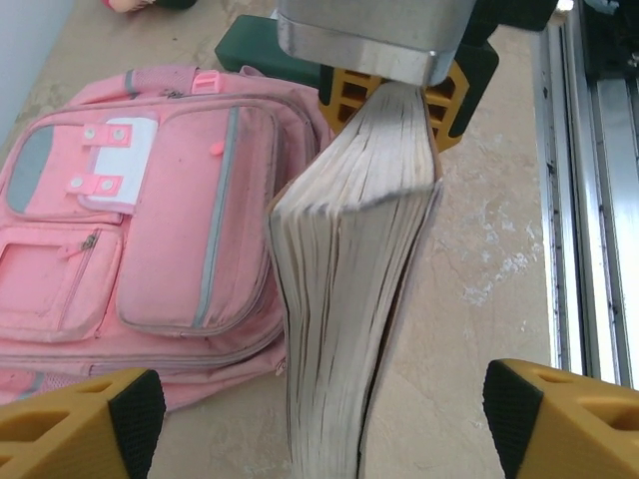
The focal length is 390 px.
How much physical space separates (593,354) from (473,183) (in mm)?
164

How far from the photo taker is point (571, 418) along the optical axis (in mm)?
63

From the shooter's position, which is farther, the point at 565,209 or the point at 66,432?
the point at 565,209

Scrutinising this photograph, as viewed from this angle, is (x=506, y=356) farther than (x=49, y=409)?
Yes

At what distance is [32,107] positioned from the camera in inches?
23.24

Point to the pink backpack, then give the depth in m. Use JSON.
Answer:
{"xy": [150, 230], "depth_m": 0.335}

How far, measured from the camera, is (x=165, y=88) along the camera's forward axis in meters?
0.459

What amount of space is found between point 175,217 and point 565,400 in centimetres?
31.6

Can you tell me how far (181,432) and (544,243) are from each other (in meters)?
0.345

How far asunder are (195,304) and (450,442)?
0.214m

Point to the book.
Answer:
(348, 300)

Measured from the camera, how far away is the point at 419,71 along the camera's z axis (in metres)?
0.077

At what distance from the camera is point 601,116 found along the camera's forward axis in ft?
1.129

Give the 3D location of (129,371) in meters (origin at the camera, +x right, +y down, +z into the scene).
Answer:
(-0.042, 0.029, 0.087)

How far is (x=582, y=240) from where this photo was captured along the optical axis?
313 millimetres

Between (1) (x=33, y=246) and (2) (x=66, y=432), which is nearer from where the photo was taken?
(2) (x=66, y=432)

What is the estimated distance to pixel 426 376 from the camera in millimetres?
304

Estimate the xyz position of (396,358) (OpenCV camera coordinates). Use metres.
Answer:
(0.065, 0.096, 0.315)

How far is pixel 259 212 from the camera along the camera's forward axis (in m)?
0.313
